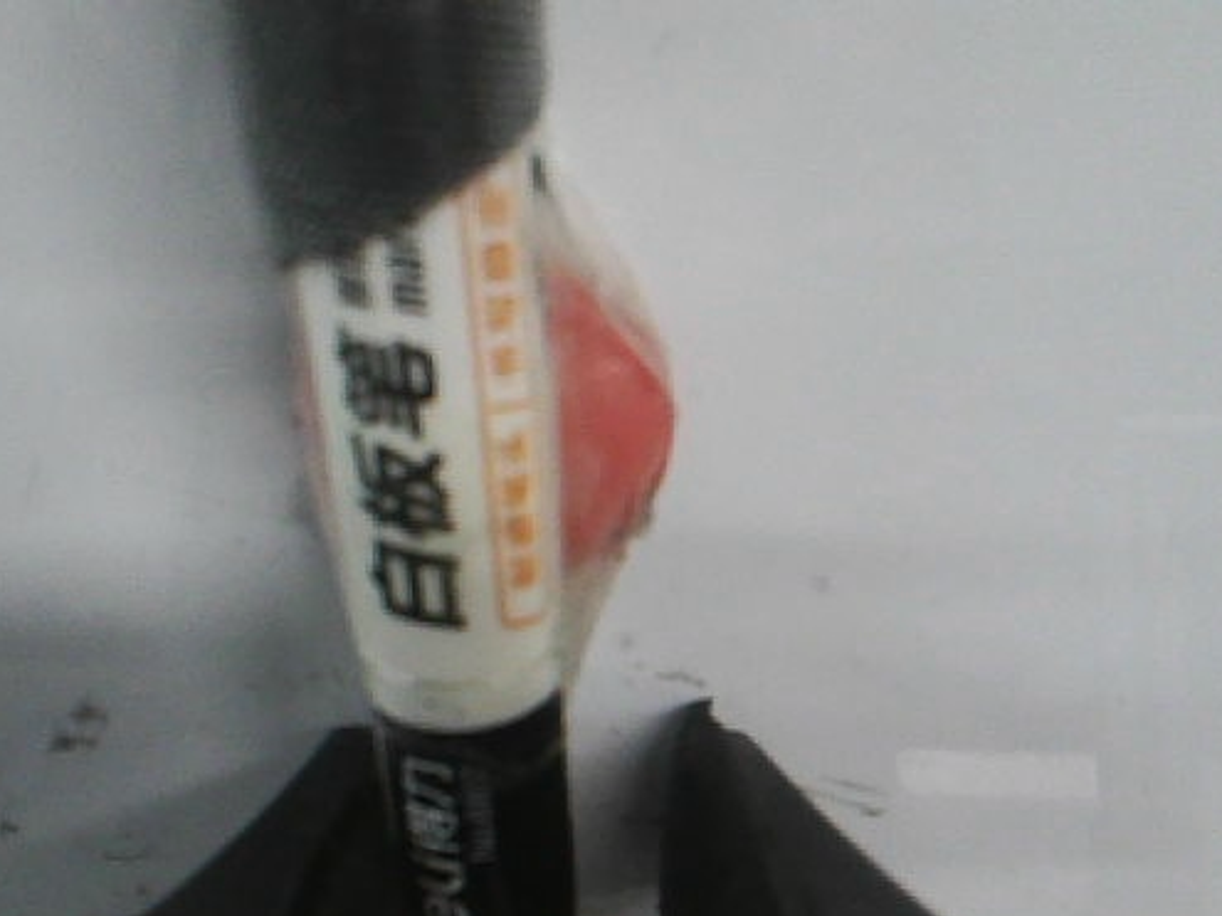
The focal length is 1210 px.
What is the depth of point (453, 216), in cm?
7.4
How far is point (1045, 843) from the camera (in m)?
0.127
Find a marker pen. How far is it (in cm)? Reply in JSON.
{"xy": [433, 406], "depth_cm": 7.8}
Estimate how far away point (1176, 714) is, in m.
0.119
